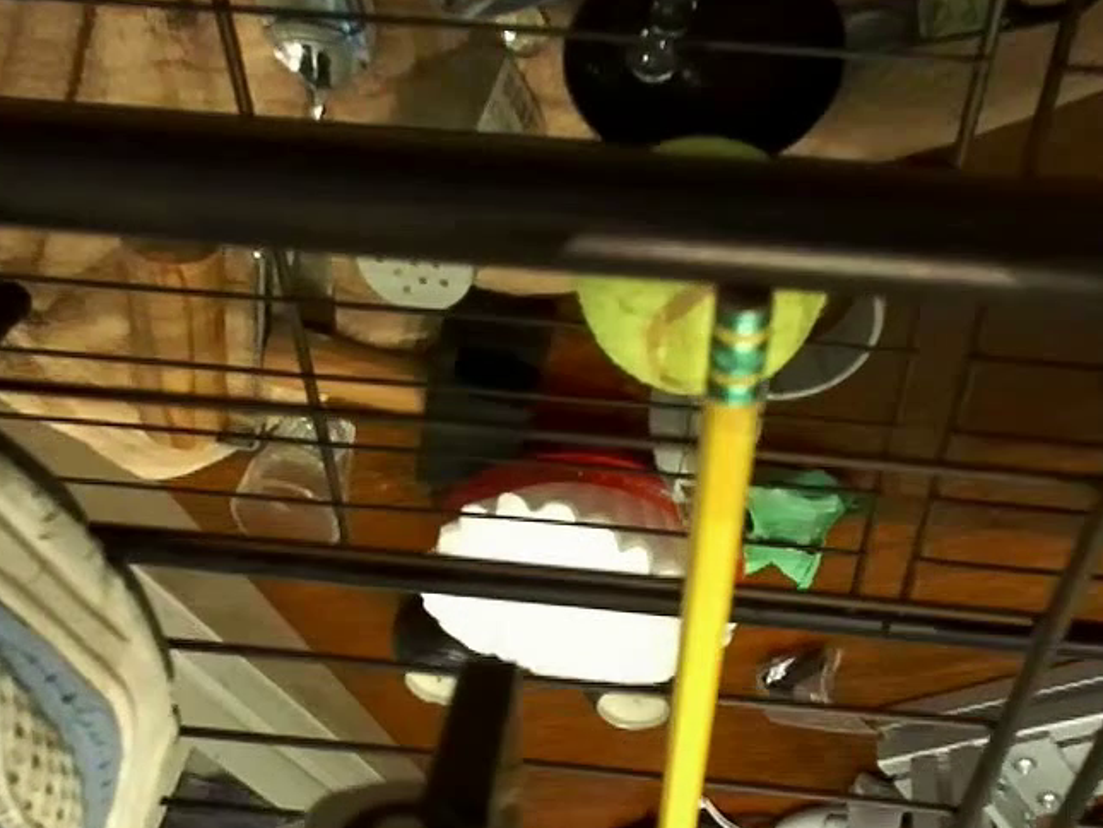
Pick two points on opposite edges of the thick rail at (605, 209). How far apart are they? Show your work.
Physical span ≈ 1.3 cm
Endpoints: (600, 274), (610, 151)
Span in pixels = √((610 - 600)² + (274 - 151)²) = 123 px
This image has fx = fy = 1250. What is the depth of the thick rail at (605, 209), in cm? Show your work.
Depth = focal length × physical span / span in pixels = 1250 × 1.3 / 123 = 13.2 cm
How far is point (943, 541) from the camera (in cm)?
62.4
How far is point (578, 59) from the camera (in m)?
0.439
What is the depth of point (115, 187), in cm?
14.3
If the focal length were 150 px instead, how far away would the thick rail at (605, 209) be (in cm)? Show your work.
Depth = focal length × physical span / span in pixels = 150 × 1.3 / 123 = 1.6 cm
